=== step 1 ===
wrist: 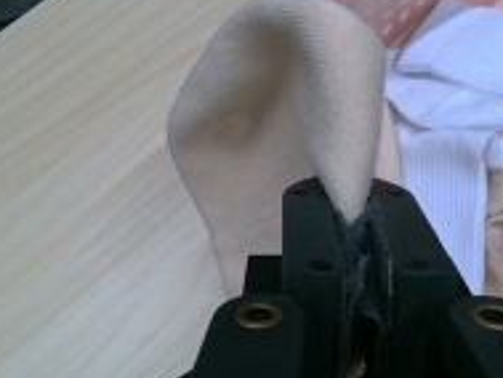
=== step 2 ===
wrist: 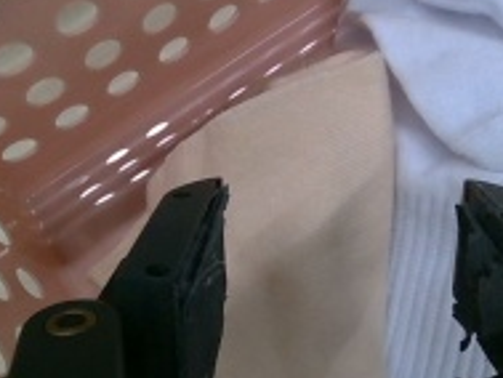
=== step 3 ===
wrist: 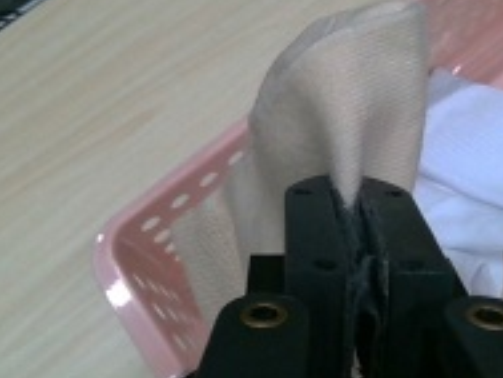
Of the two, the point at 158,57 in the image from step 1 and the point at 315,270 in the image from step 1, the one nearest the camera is the point at 315,270 in the image from step 1.
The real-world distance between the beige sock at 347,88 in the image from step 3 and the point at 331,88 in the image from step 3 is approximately 0.3 cm.
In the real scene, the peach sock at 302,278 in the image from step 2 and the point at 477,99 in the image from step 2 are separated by 5.8 cm, point to point.
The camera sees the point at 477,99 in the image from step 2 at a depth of 13.1 cm.
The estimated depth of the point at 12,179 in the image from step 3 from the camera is 34.2 cm.
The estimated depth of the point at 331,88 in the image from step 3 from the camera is 10.9 cm.
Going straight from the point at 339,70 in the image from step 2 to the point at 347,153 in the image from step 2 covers 2.0 cm.
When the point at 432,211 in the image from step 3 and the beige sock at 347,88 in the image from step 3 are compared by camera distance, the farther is the point at 432,211 in the image from step 3.
